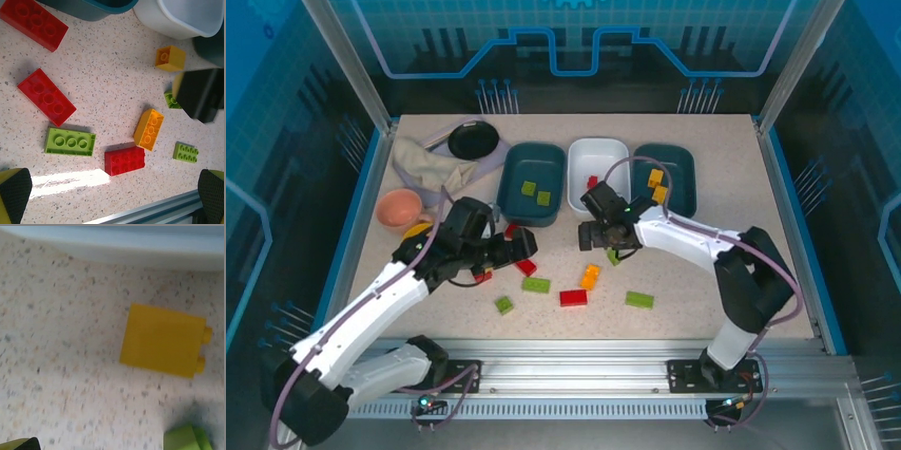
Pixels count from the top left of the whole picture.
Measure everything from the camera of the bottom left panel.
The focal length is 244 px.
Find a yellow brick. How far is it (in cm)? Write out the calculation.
Pixel: (162, 341)
Opposite edges: (125, 332), (200, 348)
Size in pixels = sqrt((200 - 125)**2 + (348 - 332)**2) = 77 px
Real size ~ 3.8 cm
Distance = focal length * real size / size in pixels = 244 * 3.8 / 77 = 12.0 cm
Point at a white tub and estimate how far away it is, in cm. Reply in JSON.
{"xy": [134, 234], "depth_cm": 8.5}
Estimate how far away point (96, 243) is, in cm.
8.7
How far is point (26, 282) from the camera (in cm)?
15.6
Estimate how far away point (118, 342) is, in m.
0.15
